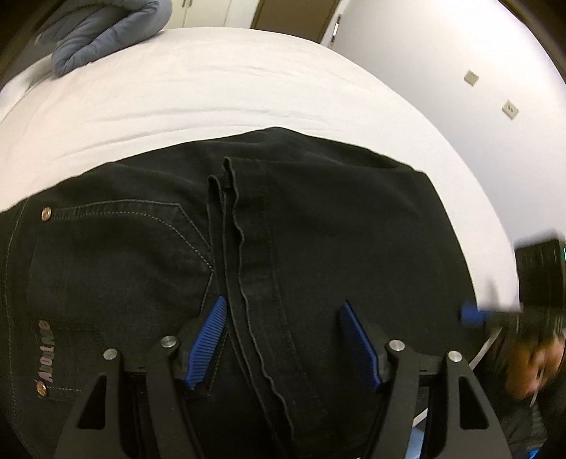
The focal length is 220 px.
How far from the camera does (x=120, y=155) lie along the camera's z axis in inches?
7.23

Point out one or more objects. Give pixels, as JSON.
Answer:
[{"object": "grey-blue puffy jacket", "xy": [105, 31]}, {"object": "white bed", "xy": [212, 99]}]

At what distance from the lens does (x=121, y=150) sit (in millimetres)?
187

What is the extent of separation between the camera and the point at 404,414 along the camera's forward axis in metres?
0.043
